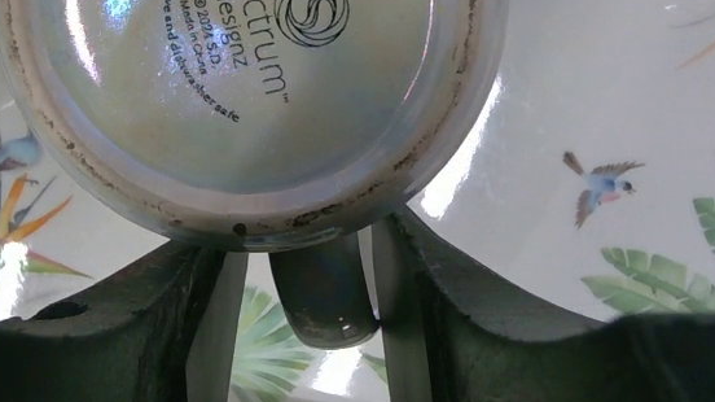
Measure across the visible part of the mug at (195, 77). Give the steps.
Physical span ≈ 8.1 cm
Endpoints: (7, 77), (492, 77)
Span in pixels = 492 - 7 = 485 px
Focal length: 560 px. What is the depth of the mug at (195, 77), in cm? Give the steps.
Distance = focal length × physical span / span in pixels = 560 × 8.1 / 485 = 9.4 cm
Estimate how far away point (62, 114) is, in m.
0.09
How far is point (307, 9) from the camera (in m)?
0.09
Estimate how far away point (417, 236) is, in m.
0.11
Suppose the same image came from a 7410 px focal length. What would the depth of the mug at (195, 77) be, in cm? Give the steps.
Distance = focal length × physical span / span in pixels = 7410 × 8.1 / 485 = 123.8 cm
